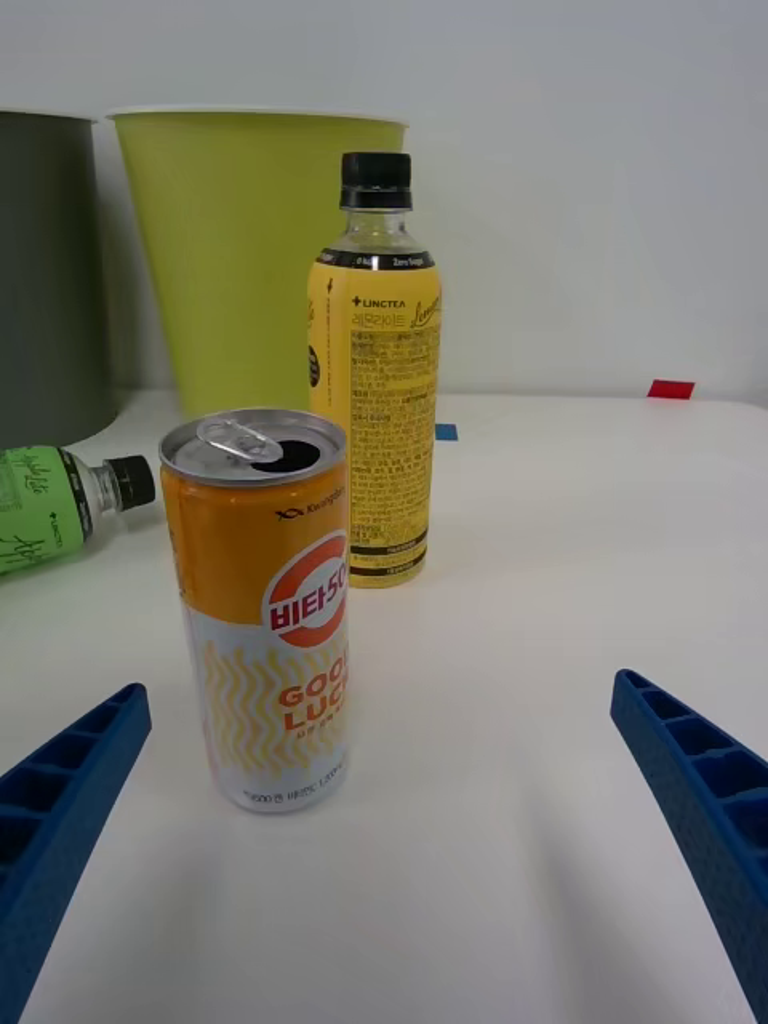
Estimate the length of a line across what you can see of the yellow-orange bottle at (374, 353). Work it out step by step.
True size ≈ 20.6 cm
Endpoints: (374, 152), (374, 588)
Size in pixels = 588 - 152 = 436 px
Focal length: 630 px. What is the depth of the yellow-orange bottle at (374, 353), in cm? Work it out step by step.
Depth = focal length · true size / size in pixels = 630 · 20.6 / 436 = 29.8 cm
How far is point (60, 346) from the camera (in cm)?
46.4
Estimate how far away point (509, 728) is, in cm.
26.0
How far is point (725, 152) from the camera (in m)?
0.528
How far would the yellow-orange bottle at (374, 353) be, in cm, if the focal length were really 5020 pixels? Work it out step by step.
Depth = focal length · true size / size in pixels = 5020 · 20.6 / 436 = 237.2 cm
